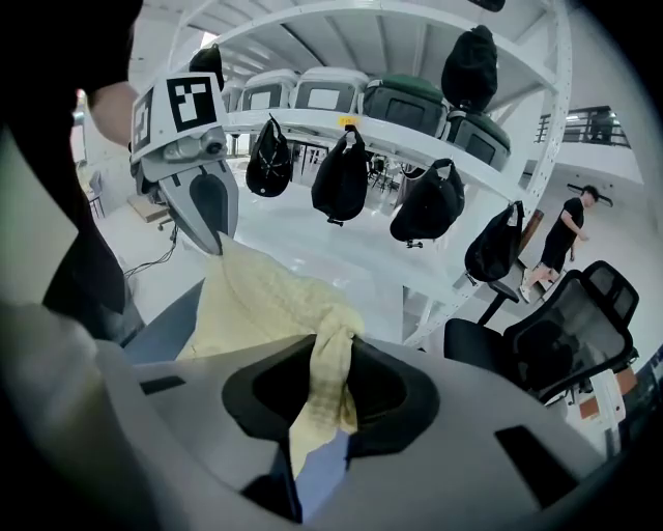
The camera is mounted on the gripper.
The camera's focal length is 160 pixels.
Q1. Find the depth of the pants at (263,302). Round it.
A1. Its depth is about 13 centimeters.

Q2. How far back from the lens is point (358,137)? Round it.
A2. About 34 centimeters from the camera.

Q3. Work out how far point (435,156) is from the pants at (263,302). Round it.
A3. About 48 centimeters.

